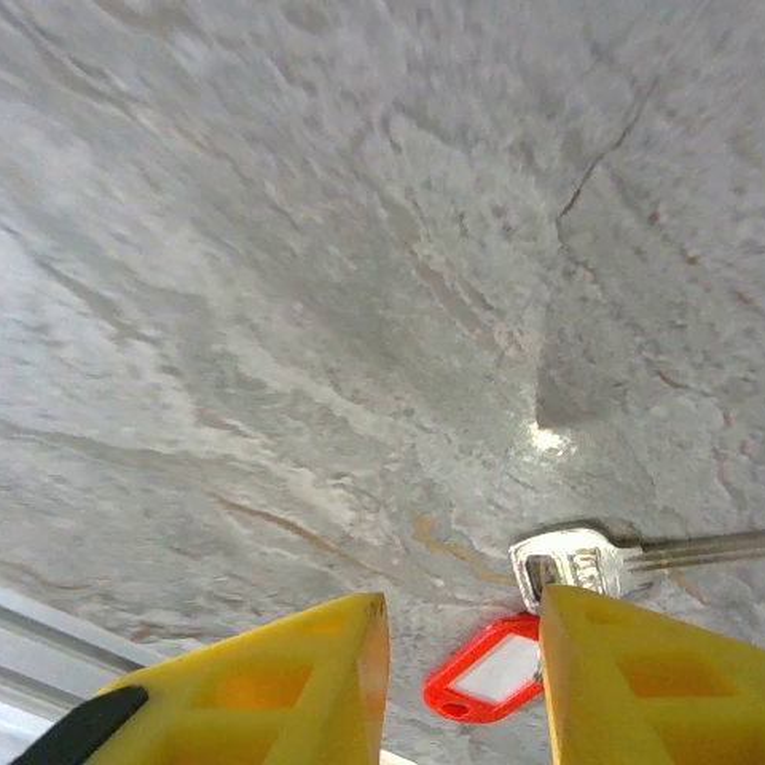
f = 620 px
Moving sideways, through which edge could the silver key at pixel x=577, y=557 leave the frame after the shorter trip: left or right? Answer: Right.
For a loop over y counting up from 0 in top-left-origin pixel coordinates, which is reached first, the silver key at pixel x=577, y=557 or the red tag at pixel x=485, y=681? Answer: The silver key.
